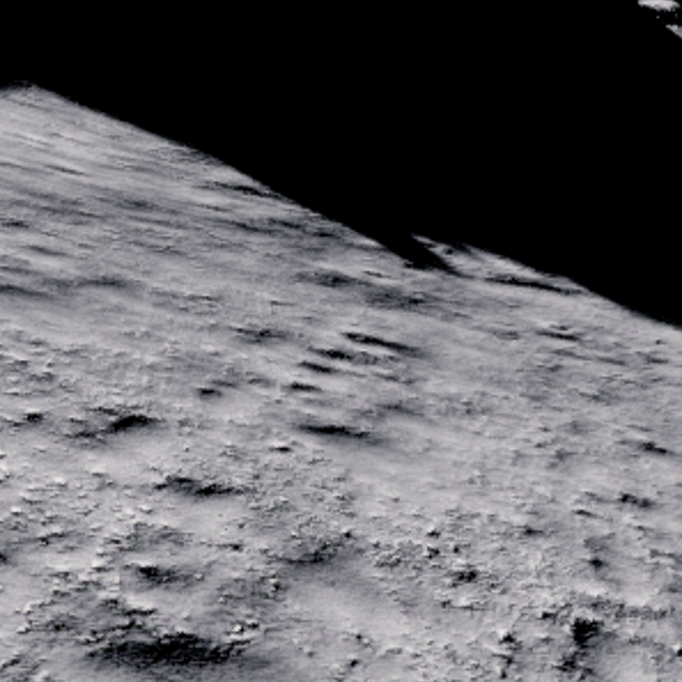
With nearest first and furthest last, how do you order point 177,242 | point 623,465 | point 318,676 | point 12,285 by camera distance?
point 318,676, point 12,285, point 623,465, point 177,242

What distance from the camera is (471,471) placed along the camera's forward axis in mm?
8209

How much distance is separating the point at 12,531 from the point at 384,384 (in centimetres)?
631

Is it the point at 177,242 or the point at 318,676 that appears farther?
the point at 177,242

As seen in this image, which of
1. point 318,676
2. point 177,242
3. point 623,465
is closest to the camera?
point 318,676

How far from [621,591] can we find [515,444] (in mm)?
2959

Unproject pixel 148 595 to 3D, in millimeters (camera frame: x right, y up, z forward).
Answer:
(-1191, -1569, 4230)

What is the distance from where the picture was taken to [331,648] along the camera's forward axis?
4.45m

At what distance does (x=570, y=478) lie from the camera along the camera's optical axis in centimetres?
913

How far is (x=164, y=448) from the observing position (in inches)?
240

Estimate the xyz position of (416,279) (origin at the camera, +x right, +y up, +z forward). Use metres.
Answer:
(1.46, 1.16, 16.70)

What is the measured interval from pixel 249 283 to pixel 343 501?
250 inches

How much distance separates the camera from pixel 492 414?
10415 mm

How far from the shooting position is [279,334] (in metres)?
10.4

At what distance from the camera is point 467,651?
5016 mm

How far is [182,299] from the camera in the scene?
10299 millimetres

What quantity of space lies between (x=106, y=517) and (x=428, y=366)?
7221mm

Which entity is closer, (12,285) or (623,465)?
(12,285)

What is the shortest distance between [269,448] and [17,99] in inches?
741

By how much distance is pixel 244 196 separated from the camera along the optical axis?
19139 millimetres

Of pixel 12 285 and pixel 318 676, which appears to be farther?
pixel 12 285

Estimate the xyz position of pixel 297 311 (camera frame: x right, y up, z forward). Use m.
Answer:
(-0.74, 0.39, 11.69)

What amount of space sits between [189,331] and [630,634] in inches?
228
